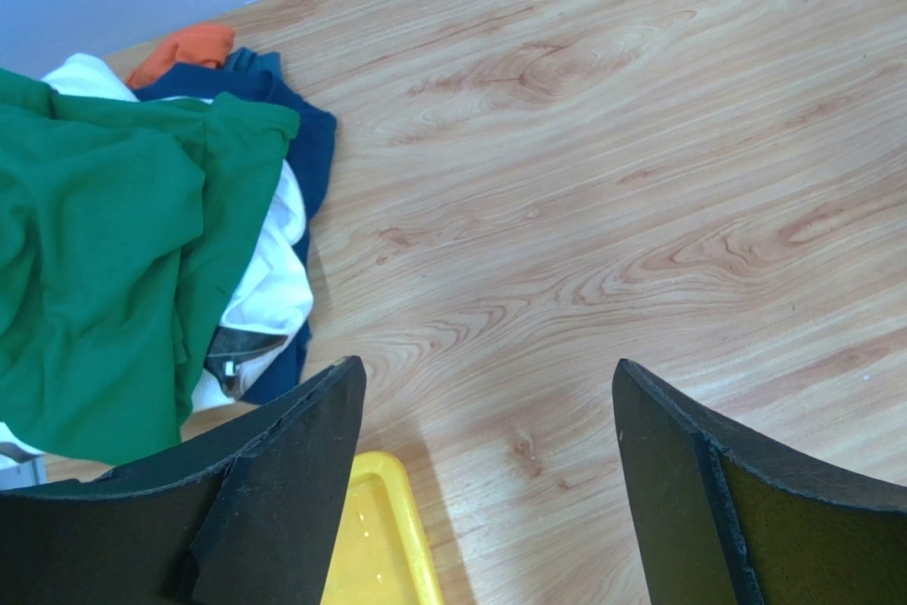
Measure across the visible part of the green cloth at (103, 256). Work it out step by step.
Physical size ≈ 19.8 cm
Edges: (79, 457), (122, 101)
Apparent size = sqrt((122 - 79)^2 + (457 - 101)^2) = 359 px
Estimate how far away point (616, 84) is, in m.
0.42
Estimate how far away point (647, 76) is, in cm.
42.1
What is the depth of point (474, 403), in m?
0.38
